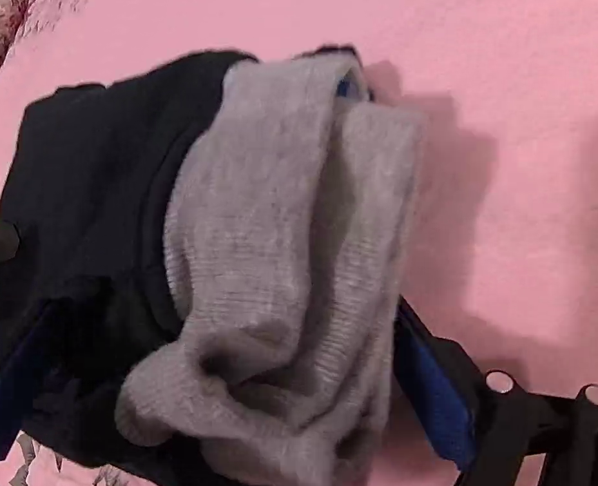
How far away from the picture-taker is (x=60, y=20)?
41.8cm

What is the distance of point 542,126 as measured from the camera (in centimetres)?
12.0

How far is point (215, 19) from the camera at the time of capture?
0.230 metres

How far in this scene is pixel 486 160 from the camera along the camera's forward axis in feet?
0.416

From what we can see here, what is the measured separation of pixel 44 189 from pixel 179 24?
0.569 feet

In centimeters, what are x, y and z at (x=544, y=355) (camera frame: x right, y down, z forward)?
(7.5, 3.5, 9.9)

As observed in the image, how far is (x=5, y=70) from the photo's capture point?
0.494 metres

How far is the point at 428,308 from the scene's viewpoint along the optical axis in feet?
0.398

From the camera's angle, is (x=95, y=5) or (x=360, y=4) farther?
(x=95, y=5)

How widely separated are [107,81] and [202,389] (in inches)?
11.54

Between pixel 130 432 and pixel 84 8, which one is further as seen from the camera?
pixel 84 8

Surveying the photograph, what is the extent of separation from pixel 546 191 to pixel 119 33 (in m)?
0.352

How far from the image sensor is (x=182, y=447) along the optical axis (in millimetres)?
92

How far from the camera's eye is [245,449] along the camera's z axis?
0.271ft

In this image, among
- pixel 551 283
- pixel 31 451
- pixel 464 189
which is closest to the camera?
pixel 551 283

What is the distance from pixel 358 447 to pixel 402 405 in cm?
2.6

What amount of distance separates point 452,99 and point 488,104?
15mm

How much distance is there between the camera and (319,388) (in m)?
0.087

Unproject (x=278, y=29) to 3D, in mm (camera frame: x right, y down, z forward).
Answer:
(-8, -118, 199)

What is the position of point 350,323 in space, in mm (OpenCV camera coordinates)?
(12, 18, 89)

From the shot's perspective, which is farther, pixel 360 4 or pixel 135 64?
pixel 135 64

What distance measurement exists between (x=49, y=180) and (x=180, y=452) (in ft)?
0.425

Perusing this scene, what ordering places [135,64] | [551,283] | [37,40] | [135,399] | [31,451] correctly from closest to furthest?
[135,399]
[551,283]
[31,451]
[135,64]
[37,40]
